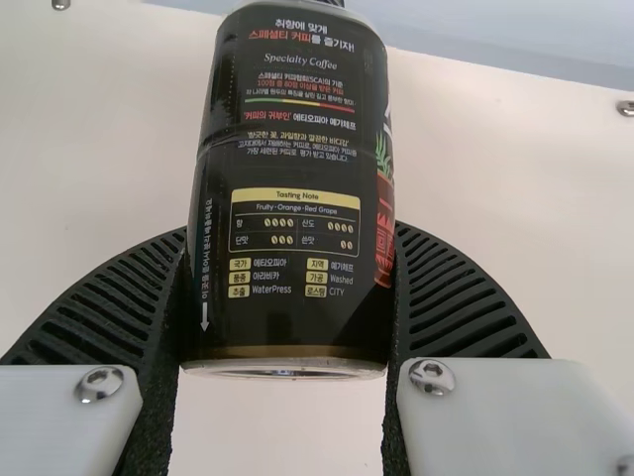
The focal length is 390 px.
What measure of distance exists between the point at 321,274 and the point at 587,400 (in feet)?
0.17

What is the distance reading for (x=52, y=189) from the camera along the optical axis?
24.2 cm

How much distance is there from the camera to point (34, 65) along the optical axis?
285 millimetres

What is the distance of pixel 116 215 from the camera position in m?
0.24

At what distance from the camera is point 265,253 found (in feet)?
0.29

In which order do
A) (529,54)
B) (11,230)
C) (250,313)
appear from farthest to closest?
(529,54) → (11,230) → (250,313)

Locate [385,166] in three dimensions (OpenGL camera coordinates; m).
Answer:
(0.018, 0.019, -0.105)

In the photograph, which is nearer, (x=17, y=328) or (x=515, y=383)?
(x=515, y=383)

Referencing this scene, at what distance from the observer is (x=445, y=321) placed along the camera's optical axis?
0.08m

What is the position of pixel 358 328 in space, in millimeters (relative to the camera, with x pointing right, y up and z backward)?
(9, -21, -90)

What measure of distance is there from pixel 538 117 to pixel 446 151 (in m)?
0.08

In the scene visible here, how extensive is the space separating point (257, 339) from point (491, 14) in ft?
1.12

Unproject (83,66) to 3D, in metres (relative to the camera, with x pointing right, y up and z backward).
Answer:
(-0.174, 0.127, -0.286)

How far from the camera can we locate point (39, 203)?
23.8cm

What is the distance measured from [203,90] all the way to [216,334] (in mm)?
236

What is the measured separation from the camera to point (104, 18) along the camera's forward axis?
30.9 cm

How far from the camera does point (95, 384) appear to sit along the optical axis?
0.06m

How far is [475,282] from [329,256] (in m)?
0.04

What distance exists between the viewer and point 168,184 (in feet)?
0.80

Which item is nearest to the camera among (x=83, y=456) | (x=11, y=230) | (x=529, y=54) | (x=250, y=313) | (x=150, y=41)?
(x=83, y=456)

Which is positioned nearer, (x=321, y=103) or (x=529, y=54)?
(x=321, y=103)

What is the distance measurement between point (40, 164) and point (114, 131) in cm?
5.0
